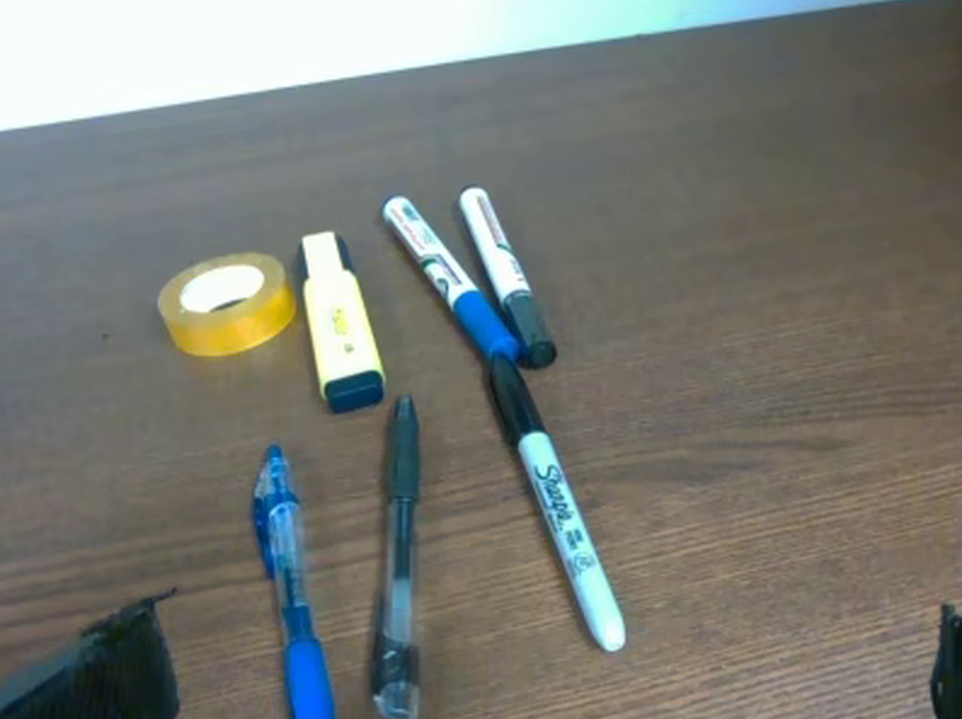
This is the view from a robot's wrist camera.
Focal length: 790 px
<question>If the yellow tape roll slid sideways at a constant speed, which way, left or right, would get it out of the photo sooner?</question>
<answer>Left.</answer>
<question>Hit the yellow tape roll from its left side, as seen in the image: would it move toward the picture's middle?</question>
<answer>Yes.</answer>
